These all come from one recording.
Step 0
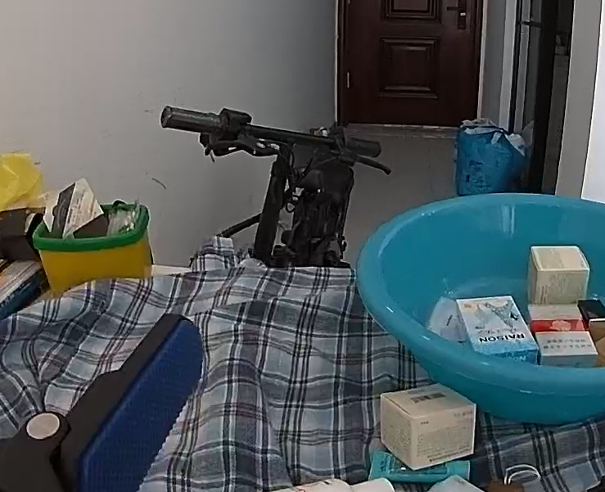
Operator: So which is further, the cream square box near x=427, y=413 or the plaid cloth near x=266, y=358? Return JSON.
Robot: {"answer": "plaid cloth"}
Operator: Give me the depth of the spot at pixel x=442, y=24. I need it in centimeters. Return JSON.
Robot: {"answer_cm": 374.6}
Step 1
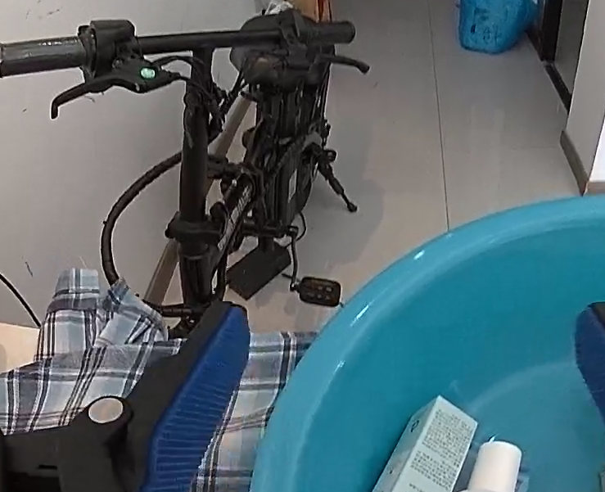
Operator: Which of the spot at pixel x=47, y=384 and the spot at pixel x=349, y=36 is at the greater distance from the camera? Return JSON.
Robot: {"answer": "spot at pixel x=349, y=36"}
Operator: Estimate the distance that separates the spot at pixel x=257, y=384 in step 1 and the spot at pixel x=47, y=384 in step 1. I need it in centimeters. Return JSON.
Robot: {"answer_cm": 15.8}
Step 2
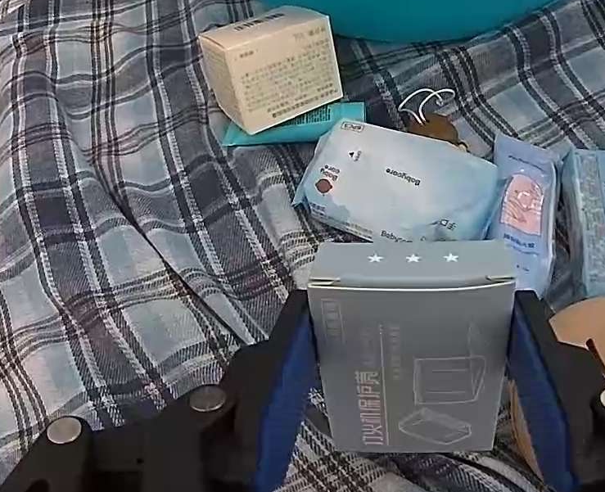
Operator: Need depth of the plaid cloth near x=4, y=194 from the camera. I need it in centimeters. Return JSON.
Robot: {"answer_cm": 21.8}
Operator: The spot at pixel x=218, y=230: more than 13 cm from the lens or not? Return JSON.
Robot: {"answer": true}
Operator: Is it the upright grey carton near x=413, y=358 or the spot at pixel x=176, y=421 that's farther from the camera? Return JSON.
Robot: {"answer": "upright grey carton near x=413, y=358"}
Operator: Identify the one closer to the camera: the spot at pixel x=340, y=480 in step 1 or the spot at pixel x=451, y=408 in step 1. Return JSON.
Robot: {"answer": "spot at pixel x=340, y=480 in step 1"}
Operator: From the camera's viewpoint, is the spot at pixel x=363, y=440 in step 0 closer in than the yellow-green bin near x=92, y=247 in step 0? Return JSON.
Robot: {"answer": true}
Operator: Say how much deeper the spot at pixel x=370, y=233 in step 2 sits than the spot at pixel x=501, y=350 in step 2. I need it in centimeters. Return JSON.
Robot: {"answer_cm": 9.1}
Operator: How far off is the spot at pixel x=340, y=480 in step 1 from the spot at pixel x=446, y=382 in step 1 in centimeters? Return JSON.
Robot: {"answer_cm": 9.0}
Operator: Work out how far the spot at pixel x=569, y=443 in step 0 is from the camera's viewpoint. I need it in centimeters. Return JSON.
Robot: {"answer_cm": 31.8}
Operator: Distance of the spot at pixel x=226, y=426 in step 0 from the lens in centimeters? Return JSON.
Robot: {"answer_cm": 35.7}
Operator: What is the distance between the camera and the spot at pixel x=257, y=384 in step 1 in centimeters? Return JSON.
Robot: {"answer_cm": 31.2}
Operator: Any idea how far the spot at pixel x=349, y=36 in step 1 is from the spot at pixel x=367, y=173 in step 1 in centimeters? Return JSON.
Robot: {"answer_cm": 98.7}
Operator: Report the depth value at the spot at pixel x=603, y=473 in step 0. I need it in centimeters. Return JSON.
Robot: {"answer_cm": 30.3}
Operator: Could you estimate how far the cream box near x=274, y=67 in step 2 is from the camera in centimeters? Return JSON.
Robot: {"answer_cm": 21.2}
